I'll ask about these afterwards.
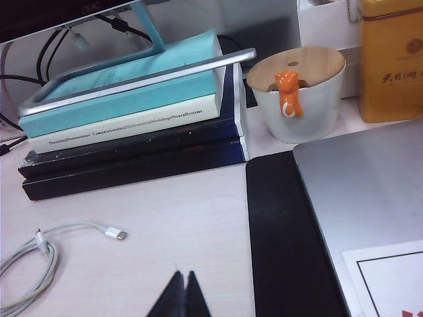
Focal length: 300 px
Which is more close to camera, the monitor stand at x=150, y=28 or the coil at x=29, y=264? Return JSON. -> {"answer": "coil"}
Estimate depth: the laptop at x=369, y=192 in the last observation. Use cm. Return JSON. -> {"answer_cm": 23.5}
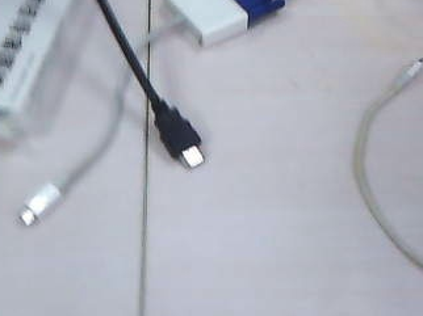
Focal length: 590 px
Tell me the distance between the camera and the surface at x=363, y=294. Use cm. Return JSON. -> {"answer_cm": 31.5}
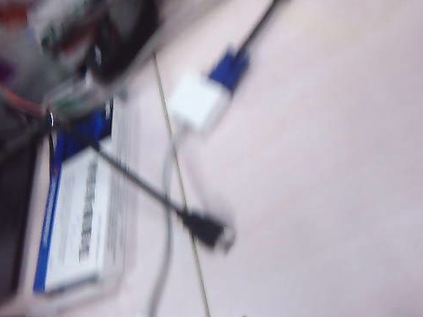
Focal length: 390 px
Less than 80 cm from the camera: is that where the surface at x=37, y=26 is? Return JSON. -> {"answer": true}
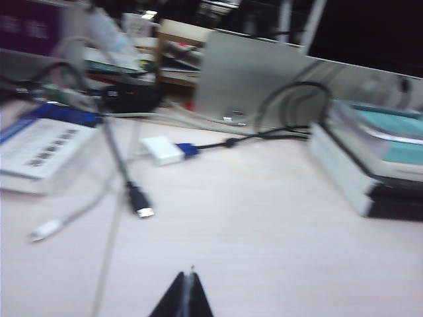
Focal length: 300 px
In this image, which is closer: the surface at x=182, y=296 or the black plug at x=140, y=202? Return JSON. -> {"answer": "surface at x=182, y=296"}
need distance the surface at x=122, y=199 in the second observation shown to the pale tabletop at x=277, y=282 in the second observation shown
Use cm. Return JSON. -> {"answer_cm": 10.0}
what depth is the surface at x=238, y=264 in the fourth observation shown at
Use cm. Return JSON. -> {"answer_cm": 29.8}
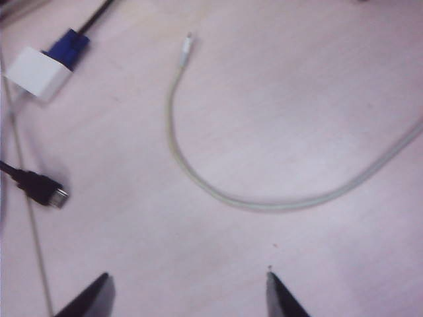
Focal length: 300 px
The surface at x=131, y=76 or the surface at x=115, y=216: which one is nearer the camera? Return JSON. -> {"answer": "surface at x=115, y=216"}
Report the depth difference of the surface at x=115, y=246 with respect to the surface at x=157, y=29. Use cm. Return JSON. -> {"answer_cm": -6.7}
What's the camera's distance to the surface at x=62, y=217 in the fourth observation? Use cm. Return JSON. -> {"answer_cm": 30.4}
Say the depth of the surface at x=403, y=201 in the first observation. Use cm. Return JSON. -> {"answer_cm": 22.0}
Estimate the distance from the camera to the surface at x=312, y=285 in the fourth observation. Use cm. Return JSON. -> {"answer_cm": 29.4}
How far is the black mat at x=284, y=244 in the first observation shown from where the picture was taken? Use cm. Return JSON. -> {"answer_cm": 24.0}
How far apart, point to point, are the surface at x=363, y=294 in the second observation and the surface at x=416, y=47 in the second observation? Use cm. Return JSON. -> {"answer_cm": 20.4}
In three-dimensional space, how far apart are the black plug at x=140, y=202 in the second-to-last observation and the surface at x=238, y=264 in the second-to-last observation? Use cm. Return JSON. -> {"answer_cm": 12.5}
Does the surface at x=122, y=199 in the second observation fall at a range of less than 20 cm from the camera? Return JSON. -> {"answer": false}
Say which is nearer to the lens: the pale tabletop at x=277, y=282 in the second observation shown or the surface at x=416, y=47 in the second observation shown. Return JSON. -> {"answer": "pale tabletop at x=277, y=282 in the second observation shown"}
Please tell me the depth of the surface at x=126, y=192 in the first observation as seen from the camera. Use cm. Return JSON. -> {"answer_cm": 35.7}
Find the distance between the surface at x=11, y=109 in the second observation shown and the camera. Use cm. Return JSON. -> {"answer_cm": 35.4}
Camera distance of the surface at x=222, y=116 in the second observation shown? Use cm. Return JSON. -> {"answer_cm": 38.7}
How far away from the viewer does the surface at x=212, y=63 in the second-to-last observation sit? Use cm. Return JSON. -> {"answer_cm": 54.6}
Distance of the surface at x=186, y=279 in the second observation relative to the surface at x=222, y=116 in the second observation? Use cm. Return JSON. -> {"answer_cm": 11.9}
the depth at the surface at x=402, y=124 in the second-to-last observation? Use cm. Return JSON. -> {"answer_cm": 50.1}
